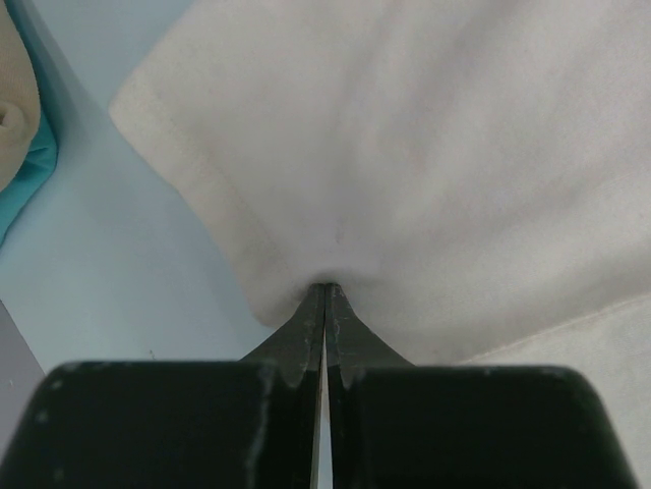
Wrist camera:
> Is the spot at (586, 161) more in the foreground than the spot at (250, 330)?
yes
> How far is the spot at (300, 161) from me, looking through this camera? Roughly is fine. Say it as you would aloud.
fourteen centimetres
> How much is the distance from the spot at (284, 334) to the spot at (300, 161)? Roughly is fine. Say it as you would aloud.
seven centimetres
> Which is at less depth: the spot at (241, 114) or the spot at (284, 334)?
the spot at (284, 334)
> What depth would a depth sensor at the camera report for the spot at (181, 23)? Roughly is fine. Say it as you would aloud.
fifteen centimetres
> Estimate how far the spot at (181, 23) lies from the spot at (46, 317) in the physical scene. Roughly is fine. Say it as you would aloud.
twenty centimetres
